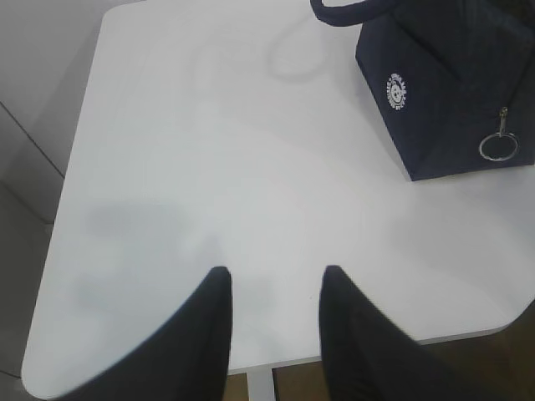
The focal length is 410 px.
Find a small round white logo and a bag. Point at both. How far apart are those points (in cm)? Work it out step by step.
Small round white logo: pixel (396, 89), depth: about 36.8 cm
Bag: pixel (446, 64), depth: about 29.8 cm
Gap in the image plane: about 1.4 cm
Depth gap = 36.8 - 29.8 = 7.0 cm
Total distance = sqrt(gap in the image plane^2 + depth gap^2) = sqrt(1.4^2 + 7.0^2) = 7.1 cm
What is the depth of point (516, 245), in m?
0.342
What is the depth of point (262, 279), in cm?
35.1
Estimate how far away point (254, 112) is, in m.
0.469
